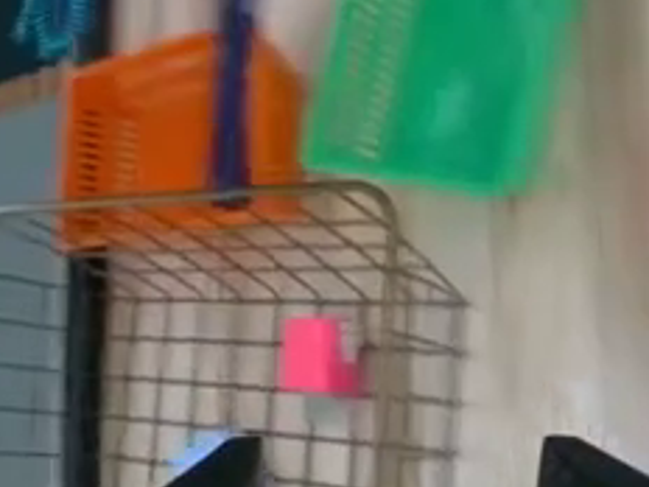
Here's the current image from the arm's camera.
Depth-wise, the pink cube at (317, 356) or the orange bin at (158, 113): which comes first? Answer in JSON. -> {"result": "pink cube"}
Are the camera and the dark blue stick at (236, 4) more than 30 in apart? Answer in JSON. -> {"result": false}
Figure out the depth difference between the point at (295, 172) and the closer point at (602, 468)
(Unit: inches) Answer in JSON. -> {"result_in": 17}
What is the depth value of the point at (166, 141)? (Unit: inches) Answer in JSON. -> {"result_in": 23}
Depth check: is the point at (594, 410) in front of the point at (250, 256) from the camera's point of view? Answer in JSON. -> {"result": true}
what is distance of the point at (306, 443) to the camera
(Unit: inches) Answer in JSON. -> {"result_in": 20}
